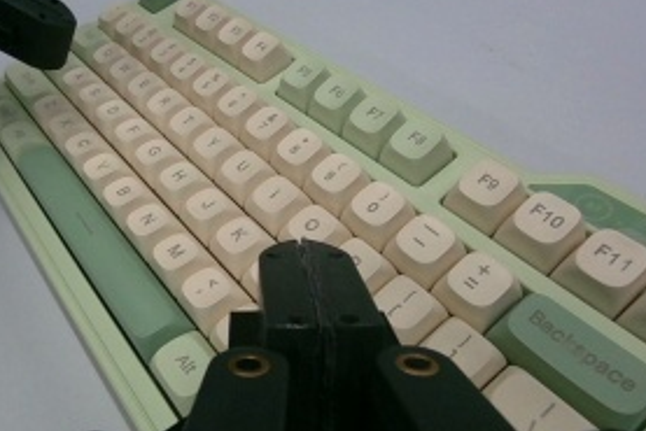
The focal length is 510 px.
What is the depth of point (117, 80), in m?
0.232
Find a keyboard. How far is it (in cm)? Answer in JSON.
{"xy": [199, 147], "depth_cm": 19.2}
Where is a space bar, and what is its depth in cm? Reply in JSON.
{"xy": [148, 313], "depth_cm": 15.3}
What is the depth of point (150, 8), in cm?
26.9
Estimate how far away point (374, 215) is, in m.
0.155
